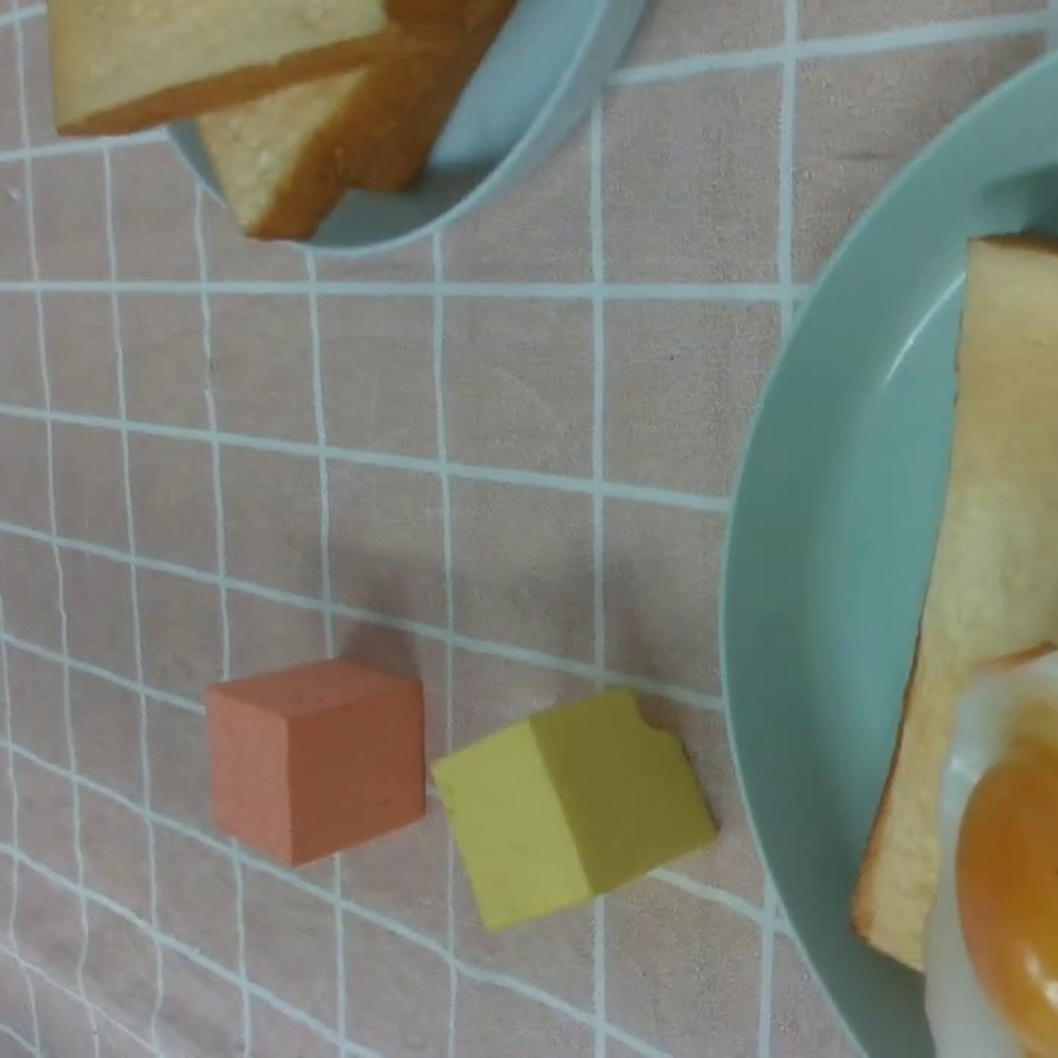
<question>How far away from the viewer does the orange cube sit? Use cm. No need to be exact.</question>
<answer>30 centimetres</answer>
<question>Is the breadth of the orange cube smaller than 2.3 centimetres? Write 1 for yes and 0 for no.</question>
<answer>0</answer>
